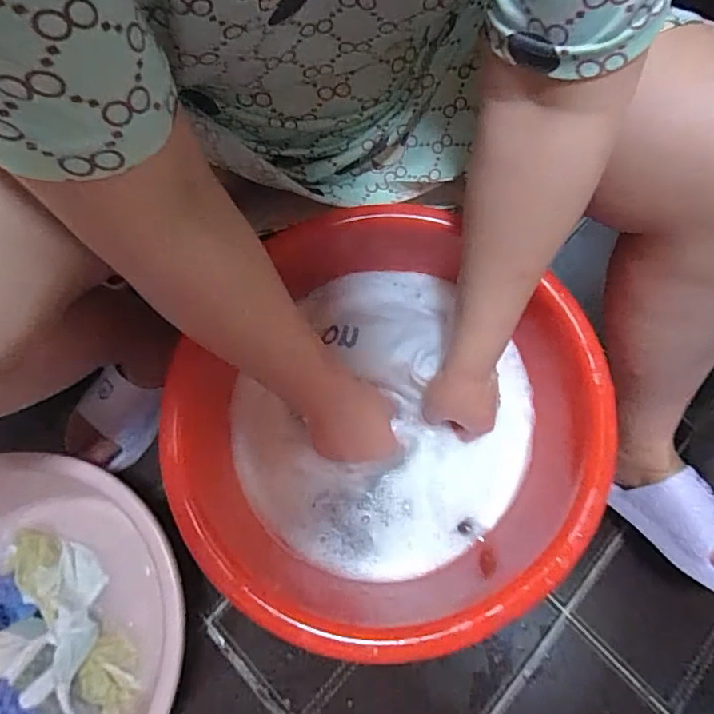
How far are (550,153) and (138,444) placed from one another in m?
0.59

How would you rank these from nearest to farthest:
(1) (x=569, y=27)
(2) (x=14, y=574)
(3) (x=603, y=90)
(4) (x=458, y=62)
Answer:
(1) (x=569, y=27), (3) (x=603, y=90), (4) (x=458, y=62), (2) (x=14, y=574)

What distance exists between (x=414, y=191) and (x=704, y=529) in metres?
0.46

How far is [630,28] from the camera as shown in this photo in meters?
0.24

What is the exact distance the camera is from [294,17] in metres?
0.29

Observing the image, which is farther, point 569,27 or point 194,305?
point 194,305

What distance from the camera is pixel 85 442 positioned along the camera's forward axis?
0.64m

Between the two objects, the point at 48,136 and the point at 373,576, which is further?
the point at 373,576

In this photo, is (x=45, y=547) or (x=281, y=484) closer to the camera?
(x=281, y=484)

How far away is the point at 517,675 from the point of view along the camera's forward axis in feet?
2.11

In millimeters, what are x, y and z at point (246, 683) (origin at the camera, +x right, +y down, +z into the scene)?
(-125, 368, 641)

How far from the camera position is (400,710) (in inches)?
24.97

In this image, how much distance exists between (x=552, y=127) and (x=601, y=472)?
25.9 centimetres

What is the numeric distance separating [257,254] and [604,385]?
0.29 meters

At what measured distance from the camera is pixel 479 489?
1.713ft

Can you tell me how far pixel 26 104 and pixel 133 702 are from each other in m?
0.63

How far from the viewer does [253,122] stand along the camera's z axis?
0.40m

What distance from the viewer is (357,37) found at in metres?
0.32

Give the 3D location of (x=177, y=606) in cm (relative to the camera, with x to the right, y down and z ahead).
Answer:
(-16.9, 23.3, 52.6)

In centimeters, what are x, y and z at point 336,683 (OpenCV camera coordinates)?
(-2.2, 37.1, 64.3)

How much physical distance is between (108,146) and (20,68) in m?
0.04

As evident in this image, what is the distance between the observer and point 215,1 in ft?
0.77

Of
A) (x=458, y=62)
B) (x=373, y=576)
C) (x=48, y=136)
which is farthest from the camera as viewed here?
(x=373, y=576)
